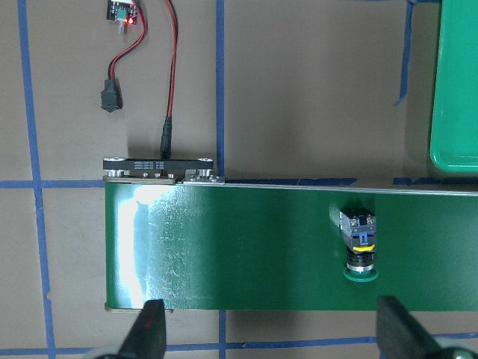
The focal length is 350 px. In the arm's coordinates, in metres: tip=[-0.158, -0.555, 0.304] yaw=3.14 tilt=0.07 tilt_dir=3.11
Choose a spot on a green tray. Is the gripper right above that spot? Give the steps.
Green tray: pixel (453, 146)
Where the gripper would land: (238, 207)
Offset right in the image: about 0.300 m
Offset up in the image: about 0.061 m
Image right, in the arm's axes = (cos(yaw), sin(yaw)) = (cos(3.14), sin(3.14)) = (-1.000, 0.002)
Image up, in the arm's axes = (-sin(yaw), cos(yaw)) = (-0.002, -1.000)
Move = offset right * image right + offset up * image up = 0.300 * (-1.000, 0.002) + 0.061 * (-0.002, -1.000) = (-0.300, -0.060) m
Target = tip + move = (-0.158, -0.555) + (-0.300, -0.060) = (-0.458, -0.615) m
Length of the move = sqrt((-0.300)^2 + (-0.060)^2) = 0.306 m
Lined up (within 0.02 m)? 0.306 >= 0.02, so no
